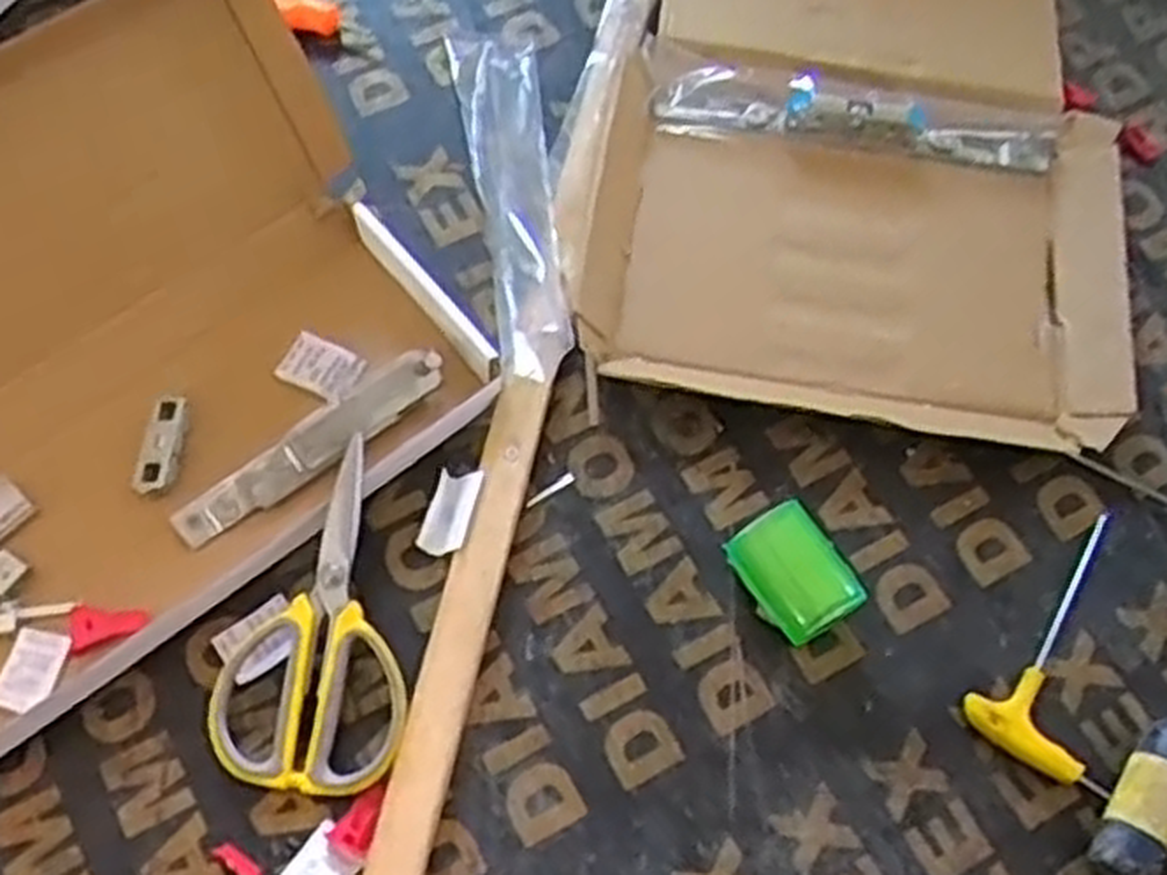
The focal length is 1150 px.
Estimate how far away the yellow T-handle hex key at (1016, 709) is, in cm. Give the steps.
Opposite edges: (1103, 512), (1103, 799)
Real span across the view: about 14.3 cm
Apparent span = 799 - 512 = 287 px
Depth = focal length * real span / apparent span = 1150 * 14.3 / 287 = 57.3 cm
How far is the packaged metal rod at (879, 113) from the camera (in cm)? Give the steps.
Opposite edges: (656, 92), (1057, 139)
Real span across the view: about 23.7 cm
Apparent span = sqrt((1057 - 656)^2 + (139 - 92)^2) = 404 px
Depth = focal length * real span / apparent span = 1150 * 23.7 / 404 = 67.5 cm
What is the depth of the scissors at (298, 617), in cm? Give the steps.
Opposite edges: (362, 462), (208, 737)
Real span across the view: about 15.3 cm
Apparent span = sqrt((362 - 208)^2 + (737 - 462)^2) = 315 px
Depth = focal length * real span / apparent span = 1150 * 15.3 / 315 = 55.9 cm
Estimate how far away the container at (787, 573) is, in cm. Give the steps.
Opposite edges: (753, 519), (830, 626)
Real span across the view: about 6.6 cm
Apparent span = sqrt((830 - 753)^2 + (626 - 519)^2) = 132 px
Depth = focal length * real span / apparent span = 1150 * 6.6 / 132 = 57.5 cm
